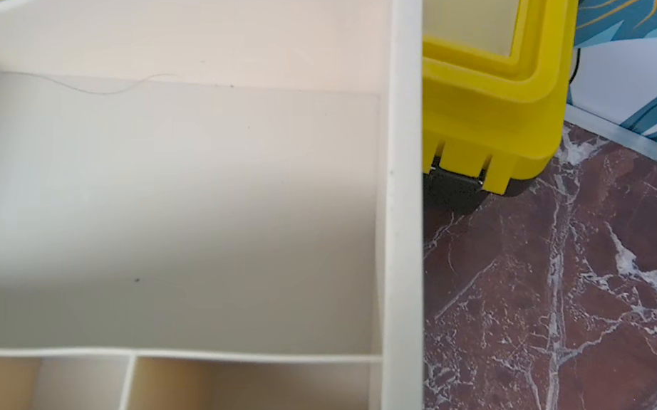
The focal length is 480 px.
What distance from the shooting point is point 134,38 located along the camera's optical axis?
16.3 centimetres

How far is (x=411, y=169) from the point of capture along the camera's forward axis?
3.95 inches

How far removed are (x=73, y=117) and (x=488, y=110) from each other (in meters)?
0.175

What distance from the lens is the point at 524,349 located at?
362mm

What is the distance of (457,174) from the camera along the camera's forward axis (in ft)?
0.847

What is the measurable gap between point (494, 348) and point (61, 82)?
0.322 meters

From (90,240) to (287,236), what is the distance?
61mm

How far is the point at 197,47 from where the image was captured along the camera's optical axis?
16.2 cm

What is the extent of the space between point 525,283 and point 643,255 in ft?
0.351

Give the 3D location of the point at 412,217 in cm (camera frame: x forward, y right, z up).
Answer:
(9.8, 1.8, -0.2)

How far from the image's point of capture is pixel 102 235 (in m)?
0.163

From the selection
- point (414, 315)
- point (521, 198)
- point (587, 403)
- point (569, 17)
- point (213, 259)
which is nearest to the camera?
point (414, 315)

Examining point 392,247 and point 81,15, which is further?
point 81,15

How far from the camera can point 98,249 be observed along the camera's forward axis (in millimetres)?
162

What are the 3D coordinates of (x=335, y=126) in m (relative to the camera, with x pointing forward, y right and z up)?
(0.163, 0.003, 0.025)

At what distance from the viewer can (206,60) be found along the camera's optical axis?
16.6cm

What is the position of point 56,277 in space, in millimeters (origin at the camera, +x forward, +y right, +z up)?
(162, -81, -20)

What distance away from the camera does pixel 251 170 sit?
16.3cm

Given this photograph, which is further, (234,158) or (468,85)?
(468,85)

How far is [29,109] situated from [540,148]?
8.60 inches

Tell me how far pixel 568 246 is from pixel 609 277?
1.57 inches

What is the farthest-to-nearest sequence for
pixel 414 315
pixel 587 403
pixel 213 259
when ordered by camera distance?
pixel 587 403 → pixel 213 259 → pixel 414 315

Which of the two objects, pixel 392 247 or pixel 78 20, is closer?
pixel 392 247
